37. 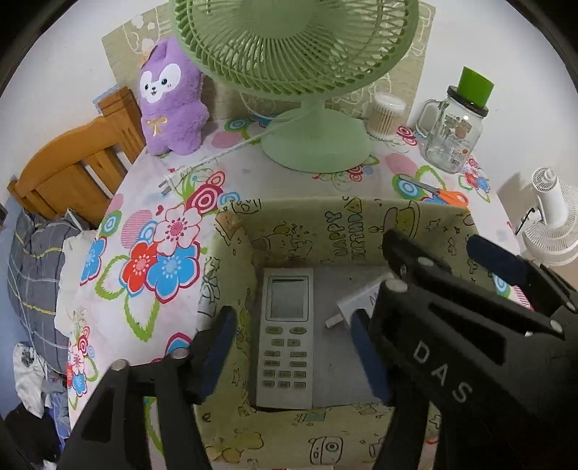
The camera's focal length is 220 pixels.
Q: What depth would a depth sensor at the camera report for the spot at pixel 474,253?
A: Roughly 12.3 cm.
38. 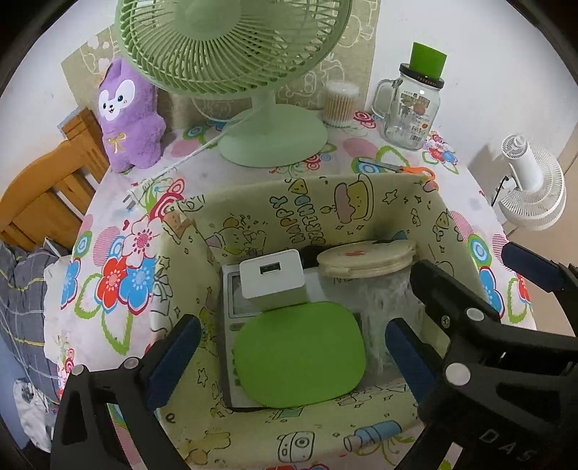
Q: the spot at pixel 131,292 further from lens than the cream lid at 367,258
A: Yes.
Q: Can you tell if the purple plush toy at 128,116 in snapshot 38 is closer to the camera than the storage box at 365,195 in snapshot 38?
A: No.
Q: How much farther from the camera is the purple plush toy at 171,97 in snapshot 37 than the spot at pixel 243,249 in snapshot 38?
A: 5.6 cm.
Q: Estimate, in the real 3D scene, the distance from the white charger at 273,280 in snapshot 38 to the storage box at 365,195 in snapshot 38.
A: Roughly 8.9 cm.
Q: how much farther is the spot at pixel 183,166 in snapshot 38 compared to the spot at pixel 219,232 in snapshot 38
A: Roughly 13.6 cm.
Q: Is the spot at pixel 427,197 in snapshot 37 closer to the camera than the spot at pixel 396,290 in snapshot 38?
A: No.
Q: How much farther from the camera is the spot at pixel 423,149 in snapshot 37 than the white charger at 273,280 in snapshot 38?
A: 18.0 cm.
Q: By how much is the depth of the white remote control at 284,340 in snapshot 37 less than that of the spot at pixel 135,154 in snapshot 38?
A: 10.7 cm.
